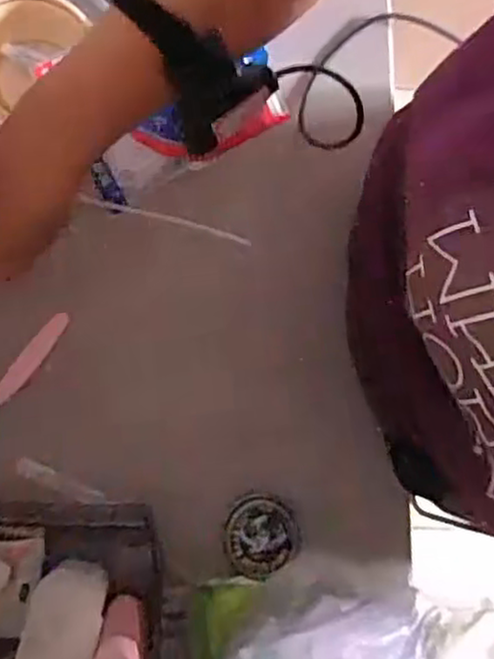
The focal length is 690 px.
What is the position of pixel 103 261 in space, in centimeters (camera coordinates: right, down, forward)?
(-11.8, -5.7, 55.8)

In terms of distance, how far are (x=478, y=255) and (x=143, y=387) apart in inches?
13.88

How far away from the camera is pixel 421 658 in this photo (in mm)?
484

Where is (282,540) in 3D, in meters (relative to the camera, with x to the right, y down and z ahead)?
(0.023, 0.139, 0.532)

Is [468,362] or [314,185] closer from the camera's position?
[468,362]

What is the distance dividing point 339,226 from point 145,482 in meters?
0.256

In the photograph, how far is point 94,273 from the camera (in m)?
0.556

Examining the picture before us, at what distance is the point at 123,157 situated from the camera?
1.811 ft

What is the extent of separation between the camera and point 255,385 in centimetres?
58.6

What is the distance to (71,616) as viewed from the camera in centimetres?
46.1

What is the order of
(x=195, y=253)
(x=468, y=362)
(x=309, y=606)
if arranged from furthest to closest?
(x=195, y=253)
(x=309, y=606)
(x=468, y=362)

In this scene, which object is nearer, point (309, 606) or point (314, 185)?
point (309, 606)

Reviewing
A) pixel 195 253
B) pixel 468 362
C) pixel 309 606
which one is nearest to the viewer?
pixel 468 362

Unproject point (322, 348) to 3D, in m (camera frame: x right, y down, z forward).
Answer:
(0.062, 0.010, 0.600)

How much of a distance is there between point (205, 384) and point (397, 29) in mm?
340

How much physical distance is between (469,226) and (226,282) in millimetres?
340

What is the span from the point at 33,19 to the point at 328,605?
0.468 metres

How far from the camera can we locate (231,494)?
56.1 centimetres

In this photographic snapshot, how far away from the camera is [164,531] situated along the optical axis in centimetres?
54.0

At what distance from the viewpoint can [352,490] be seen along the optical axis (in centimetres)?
57.3

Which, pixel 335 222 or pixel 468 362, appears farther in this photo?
pixel 335 222

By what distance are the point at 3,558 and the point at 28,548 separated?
0.054 feet

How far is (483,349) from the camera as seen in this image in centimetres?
27.3
